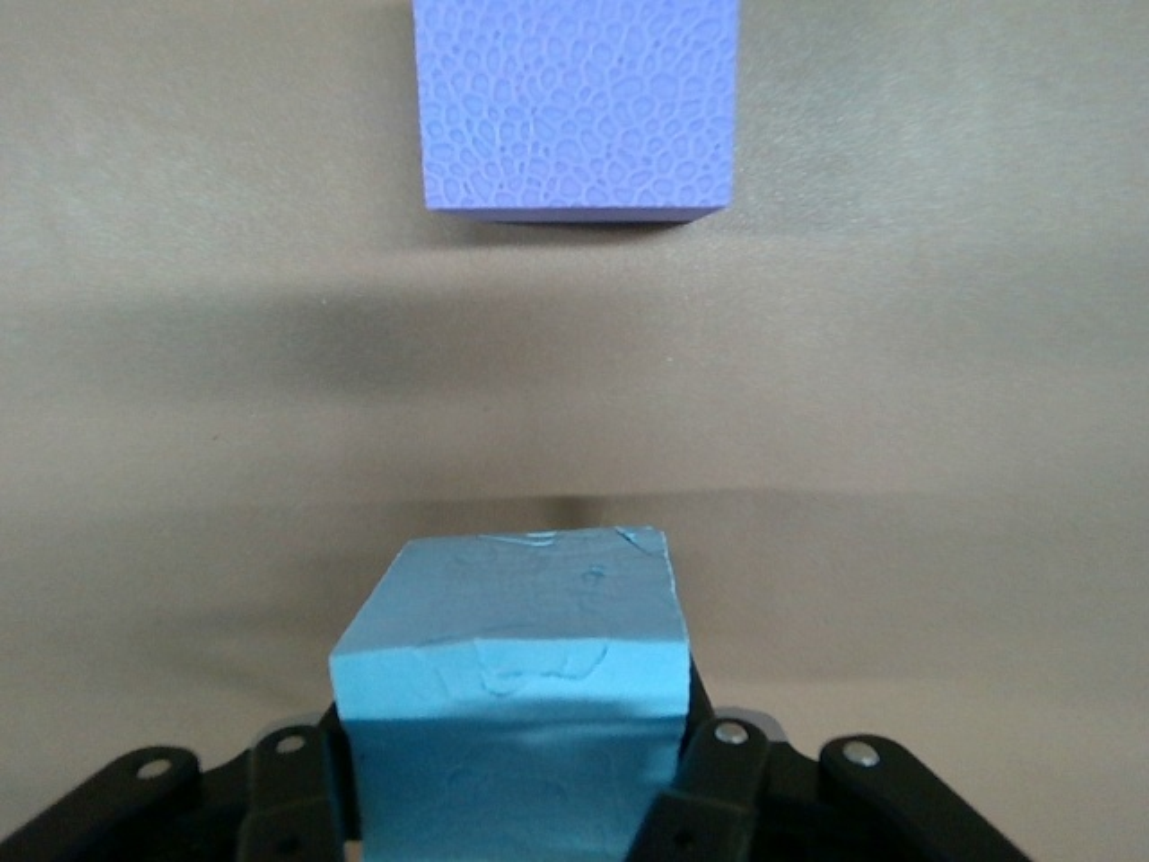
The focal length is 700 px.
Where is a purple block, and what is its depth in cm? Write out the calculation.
Position in the image: (575, 110)
Opposite edges: (419, 111), (735, 111)
Size in the image = 735 - 419 = 316 px
Real size ~ 5.6 cm
Depth = focal length * real size / size in the image = 700 * 5.6 / 316 = 12.4 cm
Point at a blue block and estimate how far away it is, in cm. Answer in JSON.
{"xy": [512, 683], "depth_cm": 11.4}
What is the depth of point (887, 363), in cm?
18.6
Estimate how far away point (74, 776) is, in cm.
23.2
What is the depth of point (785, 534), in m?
0.20
